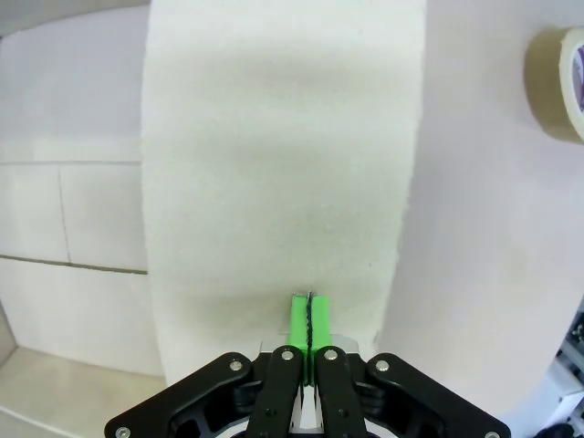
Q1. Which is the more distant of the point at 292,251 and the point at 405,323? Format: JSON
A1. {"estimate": "point at 405,323"}

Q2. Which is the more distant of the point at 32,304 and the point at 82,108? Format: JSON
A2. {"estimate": "point at 32,304"}

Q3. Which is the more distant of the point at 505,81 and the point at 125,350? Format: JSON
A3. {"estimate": "point at 125,350"}

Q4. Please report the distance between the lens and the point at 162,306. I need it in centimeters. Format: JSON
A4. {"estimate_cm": 14.4}

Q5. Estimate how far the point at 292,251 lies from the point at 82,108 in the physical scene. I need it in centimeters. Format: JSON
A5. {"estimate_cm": 21.2}

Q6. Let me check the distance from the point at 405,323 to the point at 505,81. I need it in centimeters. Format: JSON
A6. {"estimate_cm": 24.1}

